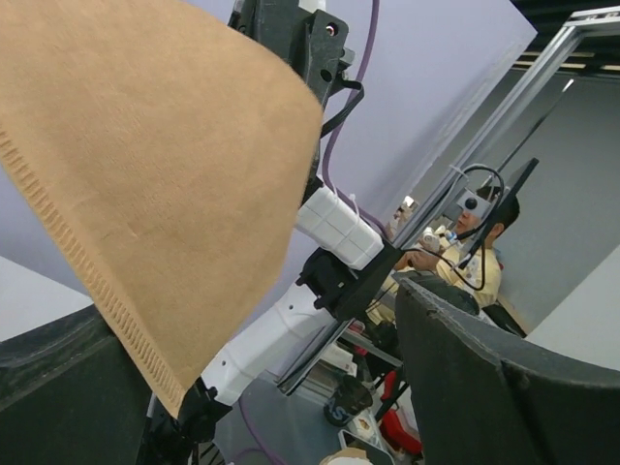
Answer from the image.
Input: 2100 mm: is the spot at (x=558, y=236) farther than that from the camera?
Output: yes
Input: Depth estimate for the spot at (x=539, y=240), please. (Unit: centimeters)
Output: 283.3 cm
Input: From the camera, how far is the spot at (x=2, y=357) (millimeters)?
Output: 74 mm
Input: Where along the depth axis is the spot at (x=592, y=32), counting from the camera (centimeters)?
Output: 73.7 cm
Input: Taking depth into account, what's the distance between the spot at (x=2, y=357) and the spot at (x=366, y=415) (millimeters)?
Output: 1040 mm
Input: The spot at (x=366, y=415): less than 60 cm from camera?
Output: no
